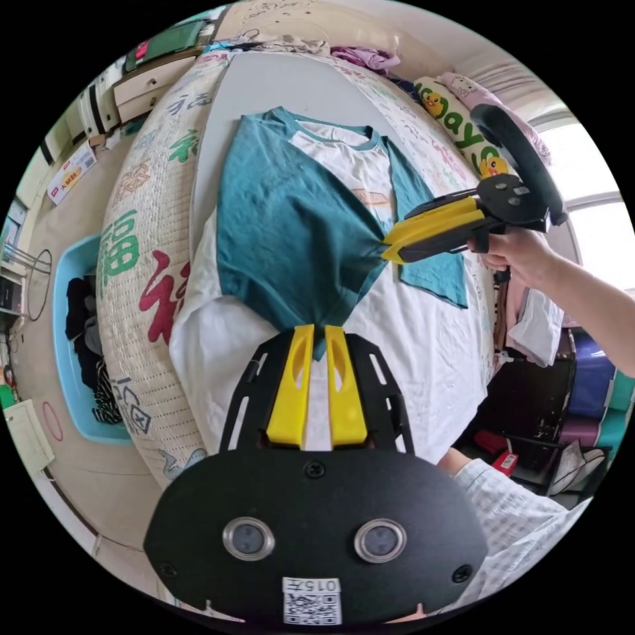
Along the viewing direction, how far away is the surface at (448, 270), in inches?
11.5
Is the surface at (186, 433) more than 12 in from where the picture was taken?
no
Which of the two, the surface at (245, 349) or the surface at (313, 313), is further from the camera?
surface at (313, 313)
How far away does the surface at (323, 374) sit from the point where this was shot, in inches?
7.6
